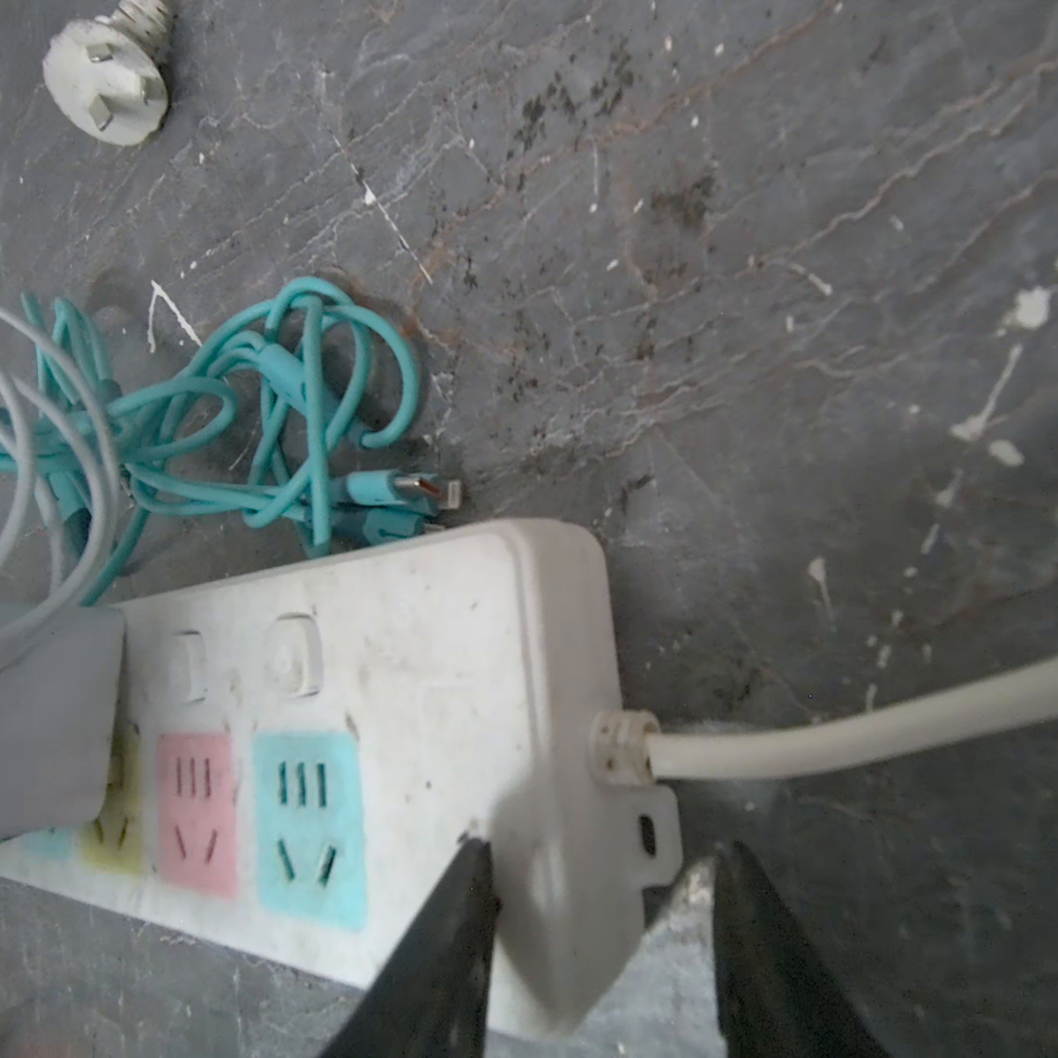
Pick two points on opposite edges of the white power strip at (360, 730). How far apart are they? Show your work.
Real span ≈ 8.7 cm
Opposite edges: (288, 964), (421, 538)
Span in the image = √((421 - 288)² + (964 - 538)²) = 446 px
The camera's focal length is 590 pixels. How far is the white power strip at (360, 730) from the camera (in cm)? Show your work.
Distance from the camera = focal length · real span / span in the image = 590 · 8.7 / 446 = 11.5 cm
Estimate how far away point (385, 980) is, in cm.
6.5
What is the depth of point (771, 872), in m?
0.10
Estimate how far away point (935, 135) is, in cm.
9.5
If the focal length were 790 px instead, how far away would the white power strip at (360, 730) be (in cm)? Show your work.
Distance from the camera = focal length · real span / span in the image = 790 · 8.7 / 446 = 15.4 cm
